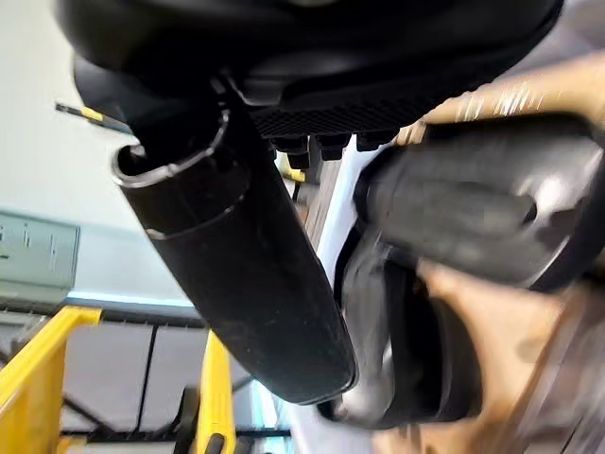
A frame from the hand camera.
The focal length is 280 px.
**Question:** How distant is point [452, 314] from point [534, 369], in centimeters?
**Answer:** Approximately 7.1 centimeters.

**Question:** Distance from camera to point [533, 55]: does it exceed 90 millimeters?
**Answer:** Yes.

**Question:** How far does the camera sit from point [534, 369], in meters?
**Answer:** About 0.209 meters.

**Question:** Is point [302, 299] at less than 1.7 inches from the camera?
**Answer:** No.

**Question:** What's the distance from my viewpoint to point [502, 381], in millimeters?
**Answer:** Its depth is about 227 millimeters.

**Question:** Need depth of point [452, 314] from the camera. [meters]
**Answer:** I'd estimate 0.269 meters.

